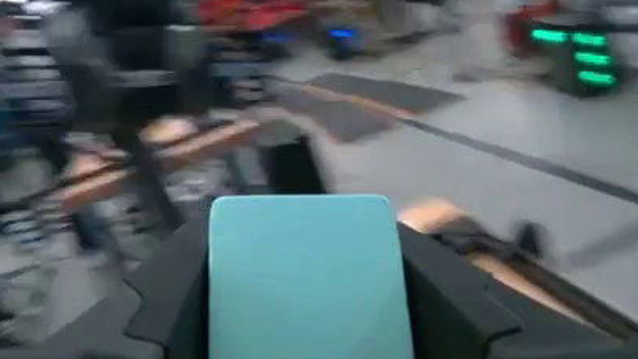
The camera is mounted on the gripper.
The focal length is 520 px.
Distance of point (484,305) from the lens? 0.07 m
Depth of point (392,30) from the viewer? 5.83 m
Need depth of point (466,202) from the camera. 2.60 m
